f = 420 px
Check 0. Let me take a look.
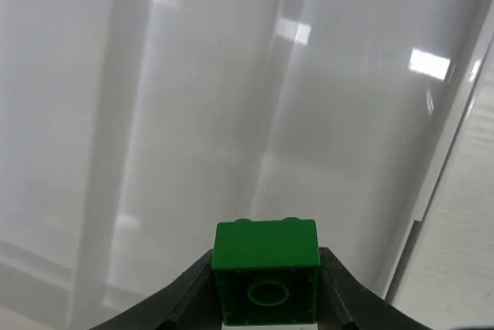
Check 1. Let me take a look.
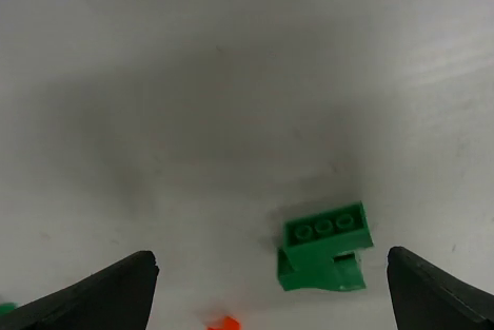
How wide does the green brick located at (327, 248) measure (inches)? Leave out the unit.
0.7

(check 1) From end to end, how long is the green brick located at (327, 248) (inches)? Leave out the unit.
1.2

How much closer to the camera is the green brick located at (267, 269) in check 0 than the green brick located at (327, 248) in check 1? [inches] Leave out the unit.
1.4

